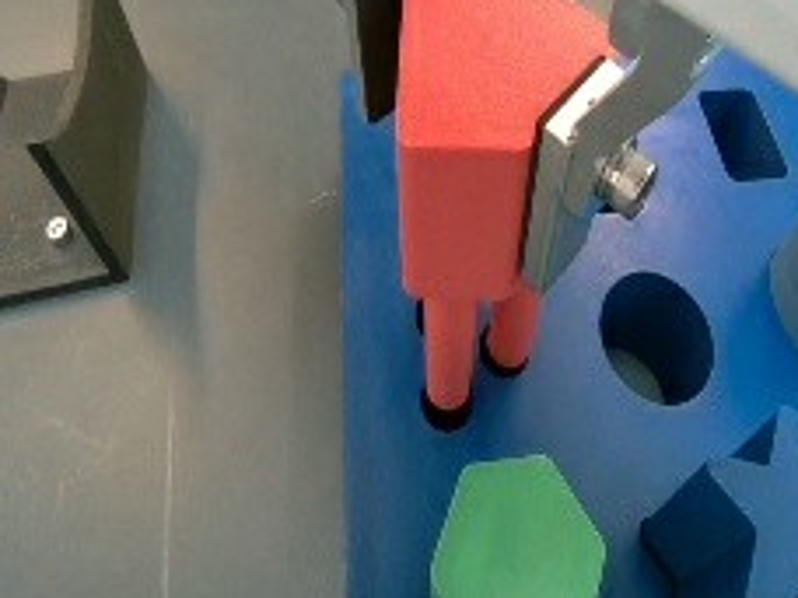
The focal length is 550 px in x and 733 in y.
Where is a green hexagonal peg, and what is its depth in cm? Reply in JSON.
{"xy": [519, 564], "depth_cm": 12.4}
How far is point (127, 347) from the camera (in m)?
0.256
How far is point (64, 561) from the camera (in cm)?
21.7
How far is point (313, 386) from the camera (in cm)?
25.0
